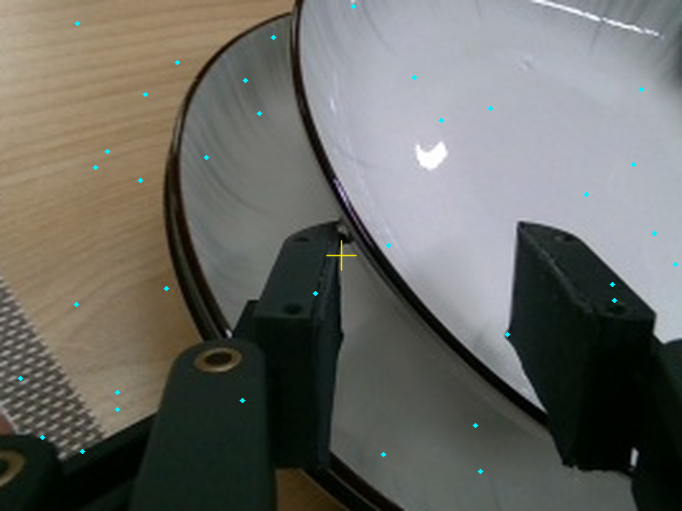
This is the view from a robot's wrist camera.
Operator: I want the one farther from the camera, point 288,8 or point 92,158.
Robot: point 288,8
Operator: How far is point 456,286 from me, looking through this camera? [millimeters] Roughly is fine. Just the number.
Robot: 139
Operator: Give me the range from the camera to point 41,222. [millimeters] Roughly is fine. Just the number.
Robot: 143
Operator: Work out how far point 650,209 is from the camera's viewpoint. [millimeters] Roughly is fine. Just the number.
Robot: 177
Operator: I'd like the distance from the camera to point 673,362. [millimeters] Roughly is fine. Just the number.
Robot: 65
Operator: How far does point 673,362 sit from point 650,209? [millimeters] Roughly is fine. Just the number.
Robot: 132
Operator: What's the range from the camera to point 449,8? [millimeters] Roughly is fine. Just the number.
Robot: 184
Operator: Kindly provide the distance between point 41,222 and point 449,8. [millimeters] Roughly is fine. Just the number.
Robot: 141
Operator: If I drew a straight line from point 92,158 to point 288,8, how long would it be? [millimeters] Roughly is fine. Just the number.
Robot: 126
